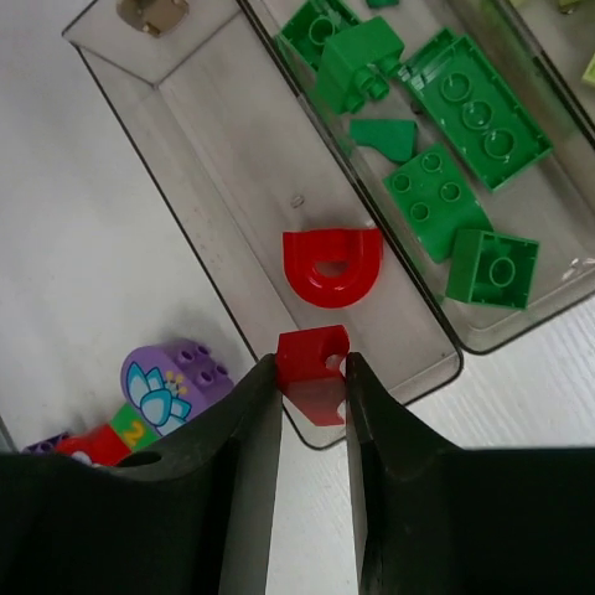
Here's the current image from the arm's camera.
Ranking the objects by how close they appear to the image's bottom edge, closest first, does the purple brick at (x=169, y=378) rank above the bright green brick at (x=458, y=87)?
Yes
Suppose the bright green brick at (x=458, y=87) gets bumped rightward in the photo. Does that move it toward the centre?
No
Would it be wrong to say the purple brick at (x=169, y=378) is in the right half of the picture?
Yes
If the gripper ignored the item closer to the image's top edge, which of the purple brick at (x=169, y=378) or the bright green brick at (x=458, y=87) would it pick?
The purple brick
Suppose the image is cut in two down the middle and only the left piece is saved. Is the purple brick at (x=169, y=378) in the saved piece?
Yes
